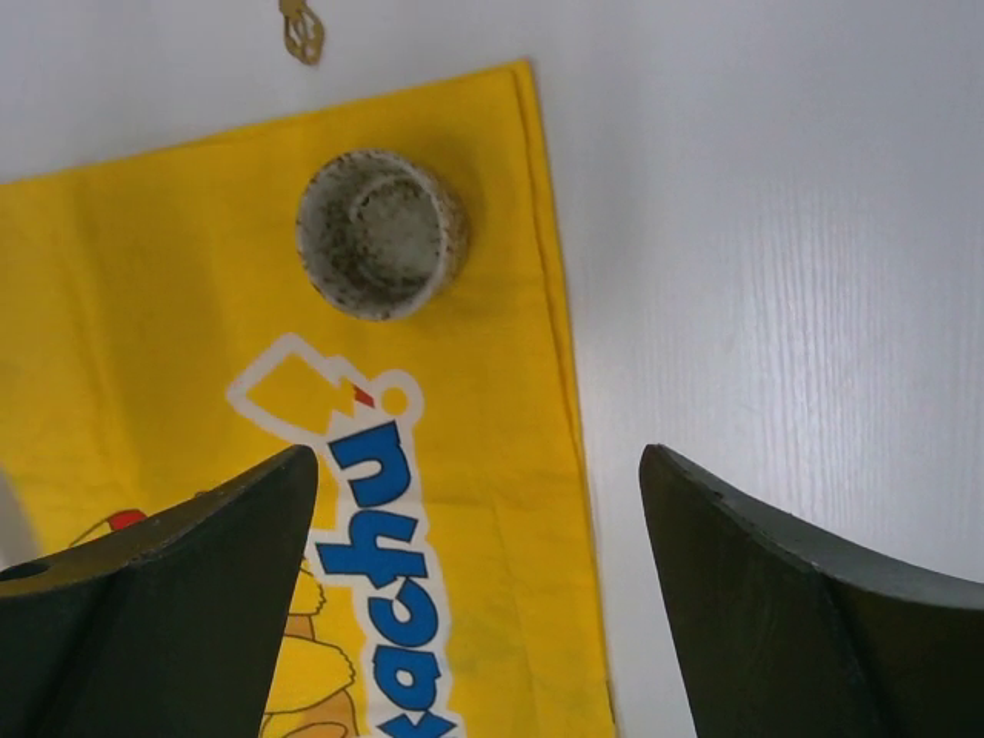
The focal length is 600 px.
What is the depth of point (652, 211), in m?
0.261
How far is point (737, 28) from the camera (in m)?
0.235
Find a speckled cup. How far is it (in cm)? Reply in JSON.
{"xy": [380, 234], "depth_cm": 29.0}
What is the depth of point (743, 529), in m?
0.092
